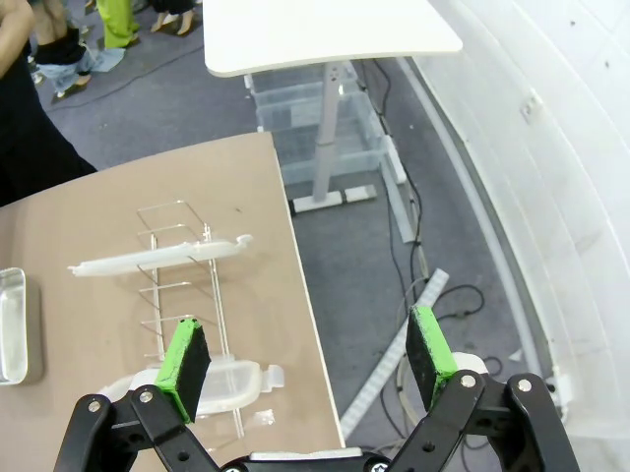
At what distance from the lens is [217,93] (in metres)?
1.822

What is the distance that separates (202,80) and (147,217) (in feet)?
5.431

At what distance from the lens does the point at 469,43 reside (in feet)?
4.148

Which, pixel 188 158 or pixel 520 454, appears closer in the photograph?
pixel 520 454

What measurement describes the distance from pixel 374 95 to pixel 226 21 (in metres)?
1.399

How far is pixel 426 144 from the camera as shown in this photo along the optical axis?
5.773 ft

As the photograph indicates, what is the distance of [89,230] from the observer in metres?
0.518

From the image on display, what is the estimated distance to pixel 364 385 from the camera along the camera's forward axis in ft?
4.069

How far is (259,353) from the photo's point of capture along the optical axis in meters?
0.471

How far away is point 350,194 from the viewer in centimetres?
158.9

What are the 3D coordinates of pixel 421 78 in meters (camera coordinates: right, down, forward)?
(0.586, -0.945, 1.845)

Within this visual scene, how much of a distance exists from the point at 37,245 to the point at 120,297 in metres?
0.212

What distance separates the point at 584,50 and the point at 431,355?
43.98 inches

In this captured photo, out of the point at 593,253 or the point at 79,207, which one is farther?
the point at 593,253

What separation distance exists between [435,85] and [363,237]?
90.9 cm

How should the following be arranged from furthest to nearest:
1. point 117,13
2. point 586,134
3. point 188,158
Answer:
point 117,13 → point 586,134 → point 188,158

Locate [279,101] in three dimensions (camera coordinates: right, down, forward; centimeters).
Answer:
(-17.5, -61.3, 146.5)

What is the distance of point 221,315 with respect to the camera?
1.601 feet

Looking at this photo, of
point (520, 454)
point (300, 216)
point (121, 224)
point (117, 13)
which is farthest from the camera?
point (117, 13)

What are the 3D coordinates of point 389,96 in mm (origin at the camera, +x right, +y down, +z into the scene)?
(399, -835, 1903)

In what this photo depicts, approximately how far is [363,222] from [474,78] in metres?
0.808

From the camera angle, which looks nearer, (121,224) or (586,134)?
(121,224)

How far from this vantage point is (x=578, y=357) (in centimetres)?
102.2
